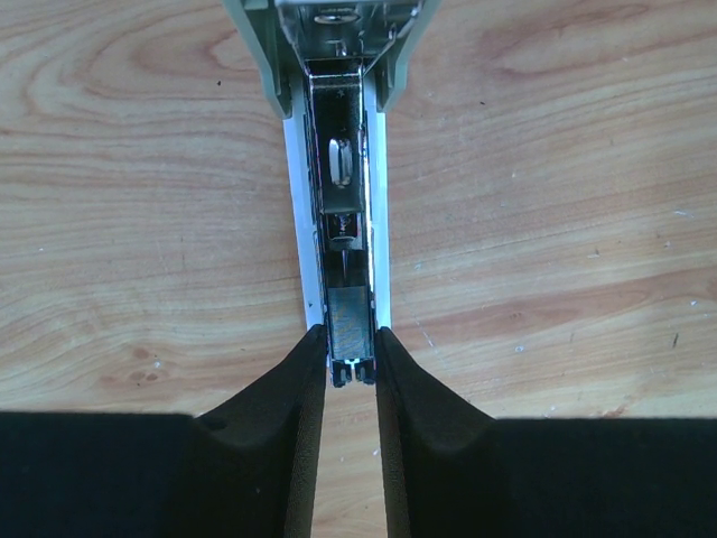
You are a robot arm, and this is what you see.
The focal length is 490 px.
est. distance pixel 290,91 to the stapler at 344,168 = 0.9 inches
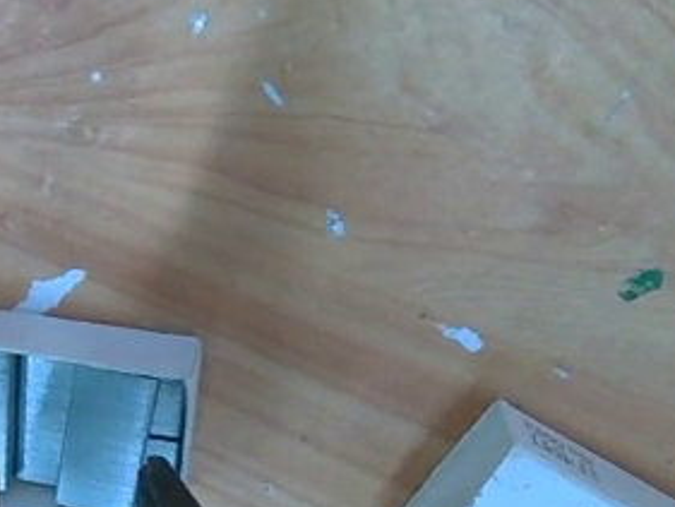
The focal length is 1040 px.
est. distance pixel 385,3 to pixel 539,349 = 2.2 inches
